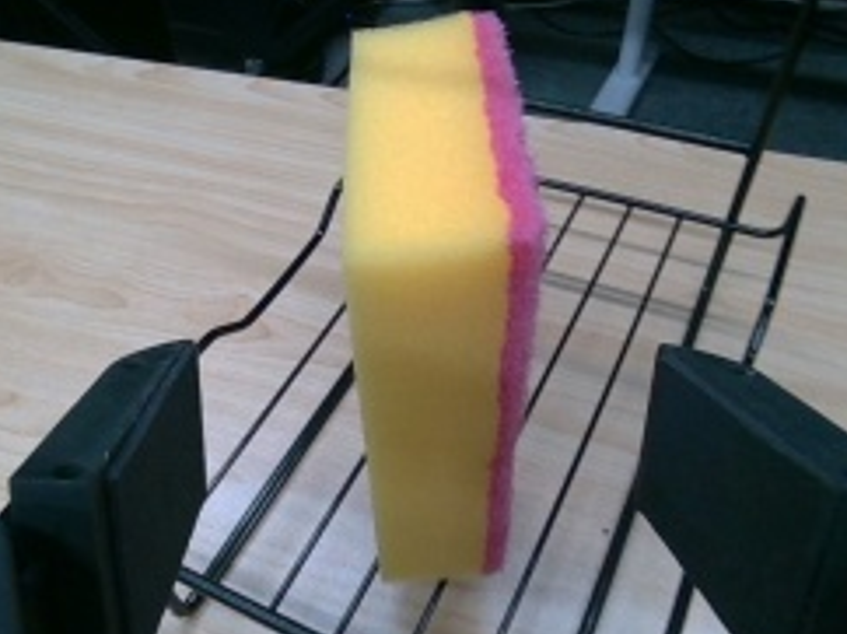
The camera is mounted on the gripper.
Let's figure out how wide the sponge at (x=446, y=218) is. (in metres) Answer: Somewhere near 0.028 m.
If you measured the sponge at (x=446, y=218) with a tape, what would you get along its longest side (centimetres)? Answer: My estimate is 12.2 cm.
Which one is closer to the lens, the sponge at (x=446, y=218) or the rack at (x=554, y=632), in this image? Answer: That's the sponge.
